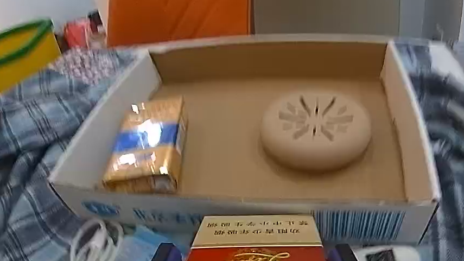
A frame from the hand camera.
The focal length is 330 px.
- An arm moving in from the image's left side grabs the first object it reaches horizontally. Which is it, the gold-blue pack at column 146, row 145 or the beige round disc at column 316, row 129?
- the gold-blue pack
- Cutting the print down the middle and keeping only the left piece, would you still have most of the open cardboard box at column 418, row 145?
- no
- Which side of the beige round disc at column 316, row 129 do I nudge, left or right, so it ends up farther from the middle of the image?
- left
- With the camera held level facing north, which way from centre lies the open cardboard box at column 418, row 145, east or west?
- east
